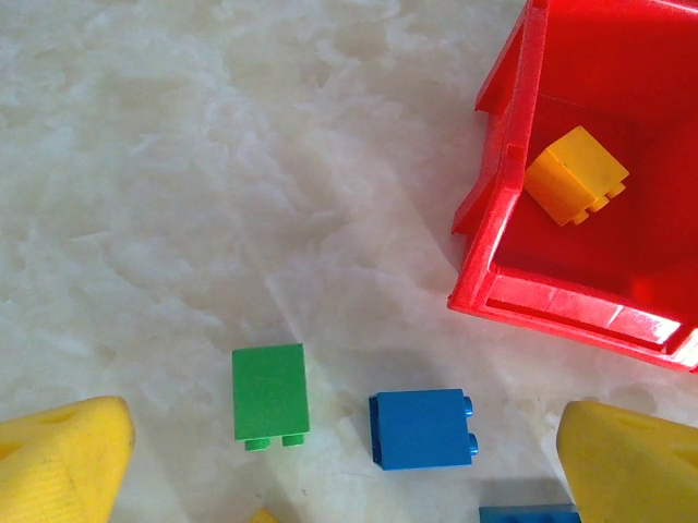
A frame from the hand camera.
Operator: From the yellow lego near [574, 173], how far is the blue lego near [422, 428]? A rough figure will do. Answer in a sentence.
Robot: The straight-line distance between the yellow lego near [574, 173] and the blue lego near [422, 428] is 6 inches.
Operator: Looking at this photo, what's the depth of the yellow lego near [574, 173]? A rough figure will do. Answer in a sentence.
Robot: The depth at the yellow lego near [574, 173] is 9 inches.
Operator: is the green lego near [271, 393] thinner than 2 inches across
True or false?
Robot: True.
